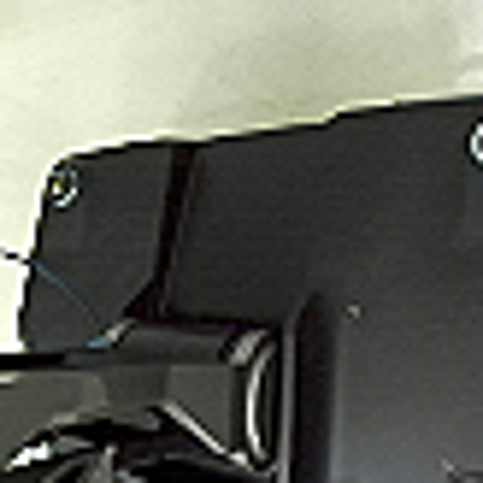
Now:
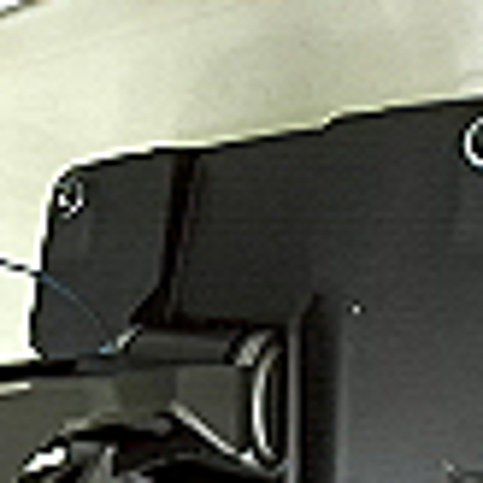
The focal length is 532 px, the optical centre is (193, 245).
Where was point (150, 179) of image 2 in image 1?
[146, 171]
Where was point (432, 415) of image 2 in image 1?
[429, 421]
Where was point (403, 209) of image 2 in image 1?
[406, 208]
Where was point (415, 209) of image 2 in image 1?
[419, 208]
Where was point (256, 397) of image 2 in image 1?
[249, 397]
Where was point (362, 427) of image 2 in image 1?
[357, 430]
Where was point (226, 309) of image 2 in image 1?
[222, 304]
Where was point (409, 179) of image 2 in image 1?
[414, 178]
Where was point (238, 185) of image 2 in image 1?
[237, 177]
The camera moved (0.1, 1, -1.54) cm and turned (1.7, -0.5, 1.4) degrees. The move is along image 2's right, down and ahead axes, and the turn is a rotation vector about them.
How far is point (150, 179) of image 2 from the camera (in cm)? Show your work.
Match in image 1: (146, 171)
Lens distortion: small
With the camera's turn undone = (146, 171) rotated by (-1.7, 0.5, -1.4) degrees = (149, 188)
Parallax in y = 188 − 179 = 9 px, too small to triangulate
Estimated depth ≈ 70.4 cm
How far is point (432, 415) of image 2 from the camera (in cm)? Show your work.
Match in image 1: (429, 421)
Lens distortion: small
With the camera's turn undone = (429, 421) rotated by (-1.7, 0.5, -1.4) degrees = (442, 433)
Parallax in y = 433 − 415 = 18 px
Pixels from centre = 433 − 245 = 188 px
Depth = (focal length × move down − pixels from centre × move ahead) ÷ parallax = (532 × 1 − 188 × (-1.54)) ÷ 18 = (532 − (-289.52)) ÷ 18 = 821.52 ÷ 18 = 45.6 cm
